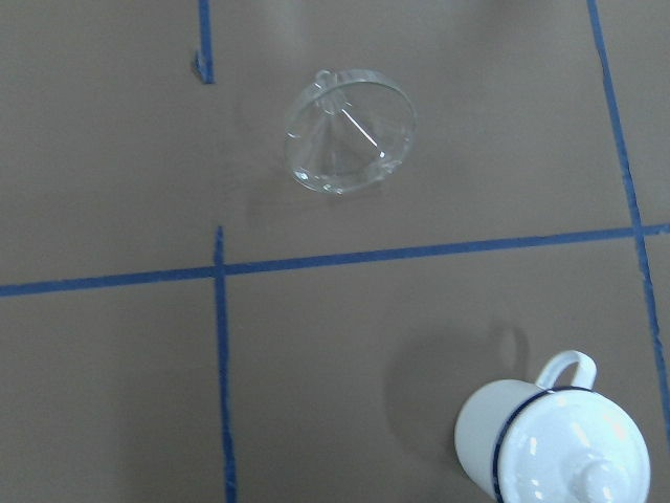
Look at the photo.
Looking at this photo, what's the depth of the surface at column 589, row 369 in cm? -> 37.2
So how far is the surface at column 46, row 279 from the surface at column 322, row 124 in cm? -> 27.4
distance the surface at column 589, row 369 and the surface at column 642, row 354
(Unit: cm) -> 11.8
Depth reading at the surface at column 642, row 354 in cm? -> 45.0
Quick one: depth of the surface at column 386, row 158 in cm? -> 45.1
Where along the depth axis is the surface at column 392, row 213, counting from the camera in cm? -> 44.4
